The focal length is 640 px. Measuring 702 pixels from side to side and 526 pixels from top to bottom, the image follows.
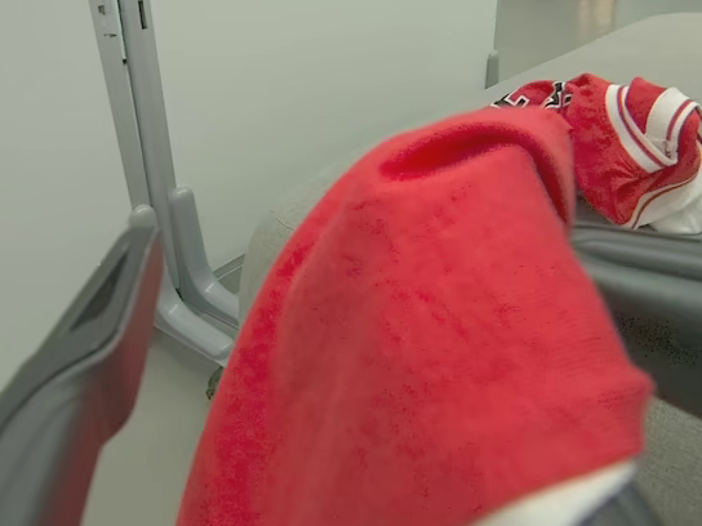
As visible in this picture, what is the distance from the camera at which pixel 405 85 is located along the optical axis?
1.247 metres

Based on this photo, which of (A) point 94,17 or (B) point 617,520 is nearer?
(B) point 617,520

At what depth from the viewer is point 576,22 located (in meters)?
2.898

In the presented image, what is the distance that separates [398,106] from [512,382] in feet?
4.046

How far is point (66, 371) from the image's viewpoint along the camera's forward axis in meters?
0.070

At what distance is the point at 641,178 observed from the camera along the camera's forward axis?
458mm

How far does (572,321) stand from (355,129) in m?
1.125

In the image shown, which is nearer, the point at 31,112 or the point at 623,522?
the point at 623,522

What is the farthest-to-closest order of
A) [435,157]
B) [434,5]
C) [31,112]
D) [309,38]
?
[434,5]
[309,38]
[31,112]
[435,157]

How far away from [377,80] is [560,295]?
1.150 metres

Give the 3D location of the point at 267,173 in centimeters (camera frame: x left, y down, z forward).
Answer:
(13.4, -14.6, 101.5)

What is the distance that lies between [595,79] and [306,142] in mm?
633

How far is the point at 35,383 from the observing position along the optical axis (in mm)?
68

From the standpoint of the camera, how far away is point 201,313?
0.921 meters

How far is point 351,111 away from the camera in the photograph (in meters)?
1.138

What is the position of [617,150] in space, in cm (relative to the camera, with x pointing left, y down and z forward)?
(-18.6, -8.0, 46.4)

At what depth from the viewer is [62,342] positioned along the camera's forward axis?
0.075m

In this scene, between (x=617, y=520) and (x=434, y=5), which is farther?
(x=434, y=5)

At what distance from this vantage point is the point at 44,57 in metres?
0.661

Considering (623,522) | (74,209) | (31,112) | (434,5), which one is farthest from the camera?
(434,5)

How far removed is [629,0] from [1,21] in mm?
3278

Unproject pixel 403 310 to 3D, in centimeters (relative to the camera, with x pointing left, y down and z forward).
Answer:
(-0.6, 0.5, 7.7)

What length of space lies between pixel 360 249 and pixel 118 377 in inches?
1.37
